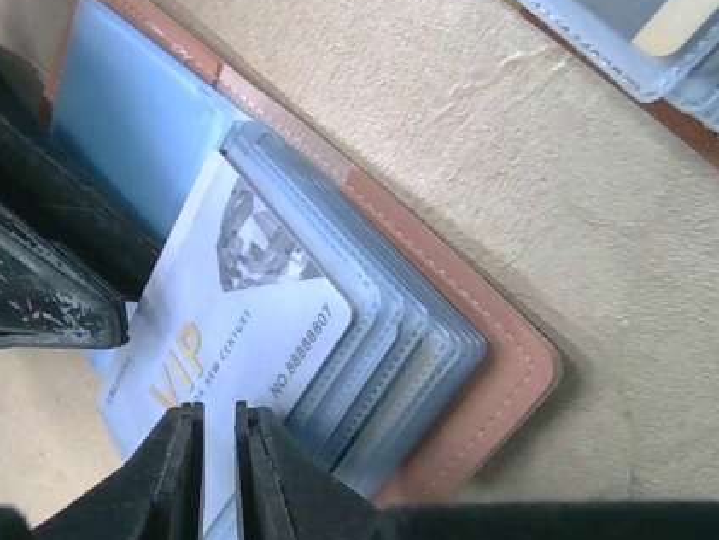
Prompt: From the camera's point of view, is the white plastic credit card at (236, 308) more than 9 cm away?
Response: yes

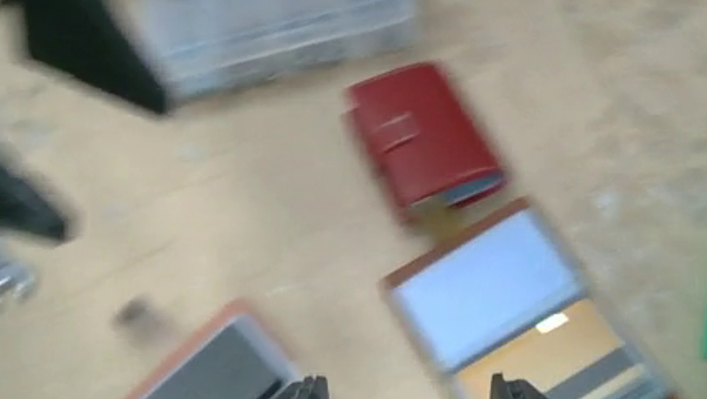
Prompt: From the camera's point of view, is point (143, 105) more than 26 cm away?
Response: yes

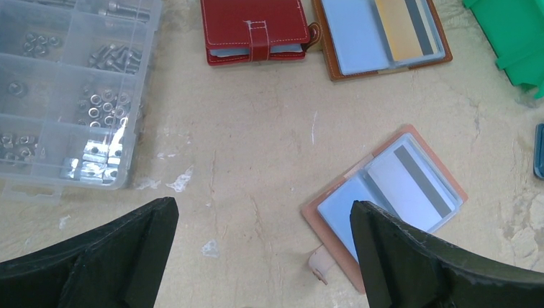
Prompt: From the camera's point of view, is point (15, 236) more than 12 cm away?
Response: yes

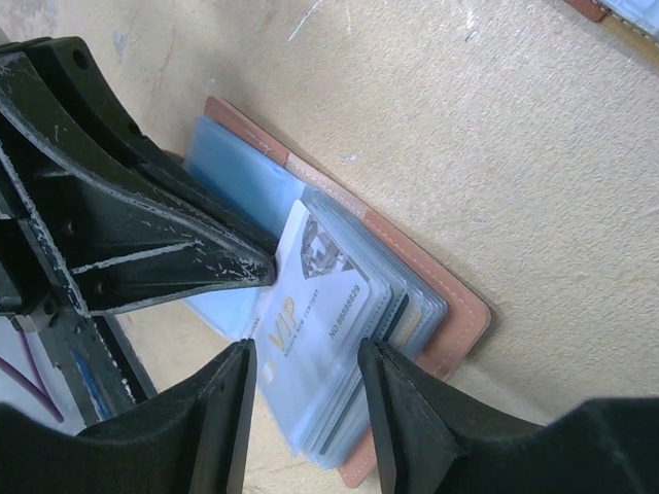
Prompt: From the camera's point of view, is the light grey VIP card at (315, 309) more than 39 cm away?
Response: no

